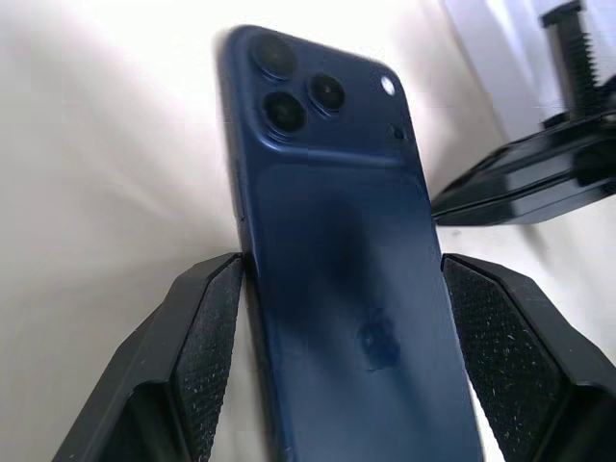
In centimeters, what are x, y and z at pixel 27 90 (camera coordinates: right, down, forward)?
(-6.5, -3.3, 8.6)

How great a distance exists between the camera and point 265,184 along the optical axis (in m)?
0.106

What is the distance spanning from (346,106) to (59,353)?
10.8 centimetres

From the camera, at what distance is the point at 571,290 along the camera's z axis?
8.46 inches

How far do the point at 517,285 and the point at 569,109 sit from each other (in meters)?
0.111

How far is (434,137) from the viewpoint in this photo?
167 millimetres

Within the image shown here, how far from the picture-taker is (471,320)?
0.290 ft

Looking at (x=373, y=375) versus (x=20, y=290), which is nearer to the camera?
(x=20, y=290)

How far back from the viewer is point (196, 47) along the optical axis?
10.8 cm

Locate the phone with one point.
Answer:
(338, 241)

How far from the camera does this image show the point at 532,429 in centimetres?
6.5

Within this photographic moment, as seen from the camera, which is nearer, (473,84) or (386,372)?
(386,372)

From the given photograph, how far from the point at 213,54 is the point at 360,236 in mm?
70

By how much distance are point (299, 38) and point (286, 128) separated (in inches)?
1.38

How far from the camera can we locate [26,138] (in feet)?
0.276

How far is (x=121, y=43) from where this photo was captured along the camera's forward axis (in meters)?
0.098

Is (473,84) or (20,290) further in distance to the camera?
(473,84)

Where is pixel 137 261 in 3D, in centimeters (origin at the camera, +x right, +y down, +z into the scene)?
(-4.1, 0.7, 9.0)
